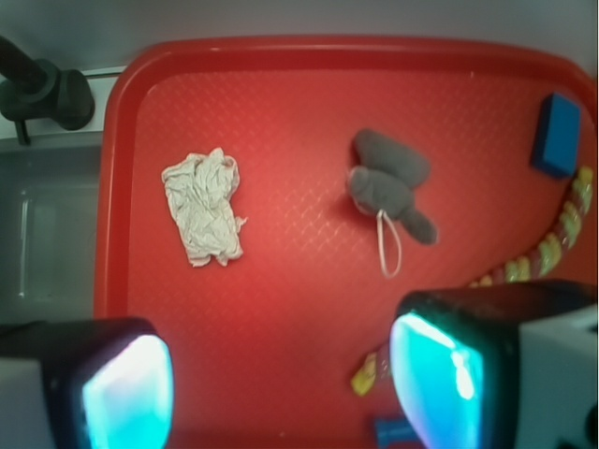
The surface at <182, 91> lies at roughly 9 in from the camera.
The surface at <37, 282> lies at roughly 10 in from the camera.
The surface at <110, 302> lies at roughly 8 in from the camera.
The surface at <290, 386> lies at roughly 8 in from the camera.
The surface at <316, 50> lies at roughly 8 in from the camera.
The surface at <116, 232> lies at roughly 8 in from the camera.
